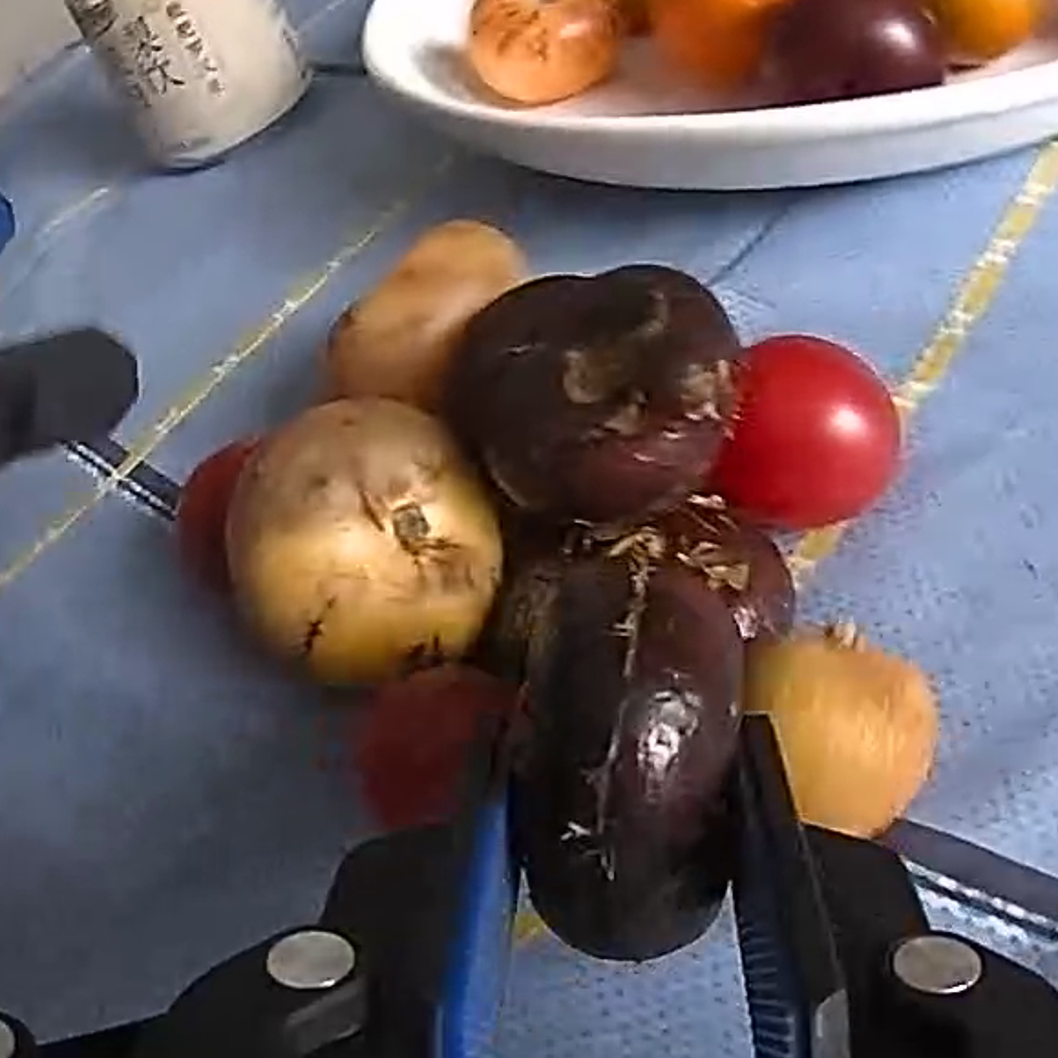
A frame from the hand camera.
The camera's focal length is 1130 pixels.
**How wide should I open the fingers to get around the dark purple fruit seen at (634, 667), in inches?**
0.8 inches.

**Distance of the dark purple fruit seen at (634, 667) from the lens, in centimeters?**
10.8 centimeters.

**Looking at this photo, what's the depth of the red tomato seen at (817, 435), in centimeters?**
16.7 centimeters.

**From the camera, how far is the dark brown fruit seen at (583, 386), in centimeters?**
16.0 centimeters.

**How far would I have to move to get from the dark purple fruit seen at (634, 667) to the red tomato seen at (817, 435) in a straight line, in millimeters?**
70 millimeters.

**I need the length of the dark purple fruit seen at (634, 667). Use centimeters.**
4.1 centimeters.

